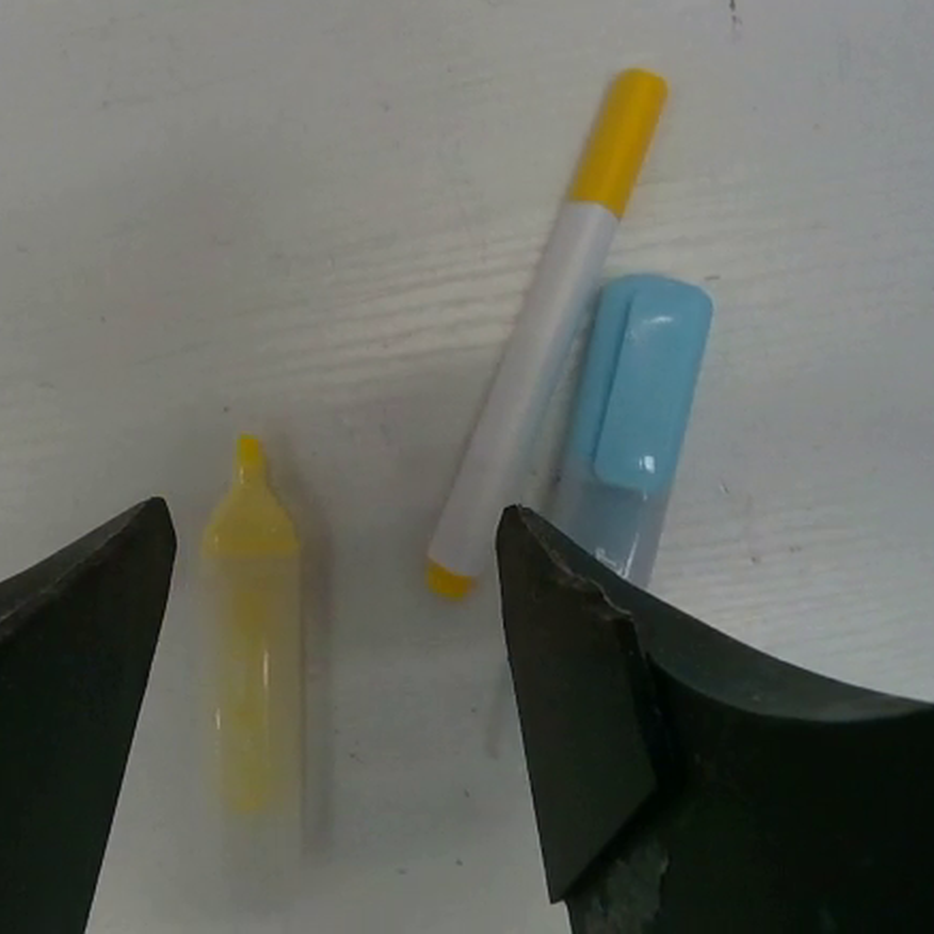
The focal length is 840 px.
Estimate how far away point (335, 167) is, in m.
0.193
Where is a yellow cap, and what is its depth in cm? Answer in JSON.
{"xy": [619, 141], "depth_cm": 18.1}
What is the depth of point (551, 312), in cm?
18.8
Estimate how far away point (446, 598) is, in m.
0.197
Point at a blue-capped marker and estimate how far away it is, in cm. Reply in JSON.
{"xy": [636, 410], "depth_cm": 17.5}
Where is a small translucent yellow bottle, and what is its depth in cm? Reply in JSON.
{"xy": [256, 657], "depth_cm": 19.0}
